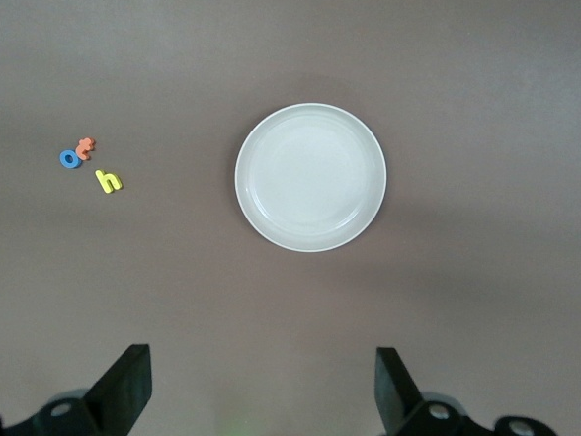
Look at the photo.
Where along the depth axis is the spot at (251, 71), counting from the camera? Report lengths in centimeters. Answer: 48.8 cm
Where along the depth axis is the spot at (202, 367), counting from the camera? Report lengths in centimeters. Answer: 61.6 cm
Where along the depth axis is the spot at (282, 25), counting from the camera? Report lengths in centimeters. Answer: 47.2 cm
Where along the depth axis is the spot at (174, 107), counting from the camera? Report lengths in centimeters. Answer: 50.2 cm
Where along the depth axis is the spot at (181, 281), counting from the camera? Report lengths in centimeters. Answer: 57.4 cm
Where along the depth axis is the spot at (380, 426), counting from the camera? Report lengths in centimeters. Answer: 64.2 cm
